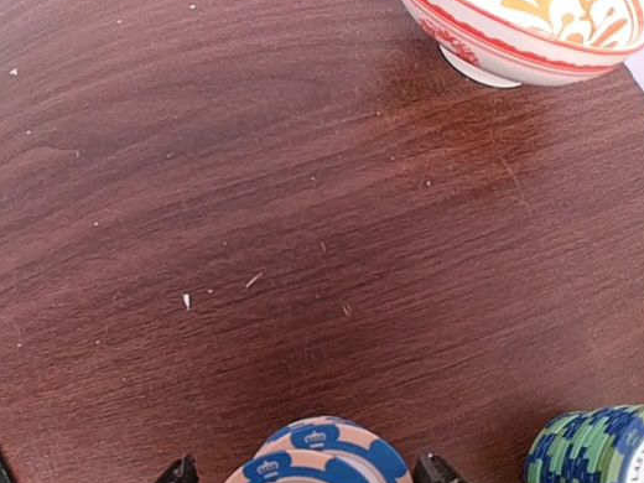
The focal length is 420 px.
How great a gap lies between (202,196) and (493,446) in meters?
0.134

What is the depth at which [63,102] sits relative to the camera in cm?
16.6

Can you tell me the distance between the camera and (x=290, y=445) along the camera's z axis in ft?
0.281

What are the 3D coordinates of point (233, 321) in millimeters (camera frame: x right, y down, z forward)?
(-29, 26, 133)

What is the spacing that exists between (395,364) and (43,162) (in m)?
0.165

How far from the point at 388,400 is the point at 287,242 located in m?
0.062

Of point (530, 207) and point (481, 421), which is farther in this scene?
point (530, 207)

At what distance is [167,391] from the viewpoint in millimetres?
124

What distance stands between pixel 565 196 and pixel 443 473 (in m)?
0.124

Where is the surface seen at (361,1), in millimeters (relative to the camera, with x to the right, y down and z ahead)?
(21, -121, 188)

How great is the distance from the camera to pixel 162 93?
0.544 ft

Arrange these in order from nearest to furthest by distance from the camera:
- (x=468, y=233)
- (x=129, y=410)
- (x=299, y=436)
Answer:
(x=299, y=436) → (x=129, y=410) → (x=468, y=233)

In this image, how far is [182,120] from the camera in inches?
6.32

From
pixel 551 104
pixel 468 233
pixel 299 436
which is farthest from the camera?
pixel 551 104

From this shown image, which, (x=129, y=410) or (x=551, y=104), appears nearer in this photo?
(x=129, y=410)

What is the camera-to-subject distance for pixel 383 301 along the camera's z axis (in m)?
0.136

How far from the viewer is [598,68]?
0.114 meters

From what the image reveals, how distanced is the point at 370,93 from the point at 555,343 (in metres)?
0.121

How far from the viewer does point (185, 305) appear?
134 mm

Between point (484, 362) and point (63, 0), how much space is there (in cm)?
29.3

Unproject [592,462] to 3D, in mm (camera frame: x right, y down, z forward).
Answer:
(72, 57, 85)

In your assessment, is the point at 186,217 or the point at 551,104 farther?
the point at 551,104

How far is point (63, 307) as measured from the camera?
13.2 cm
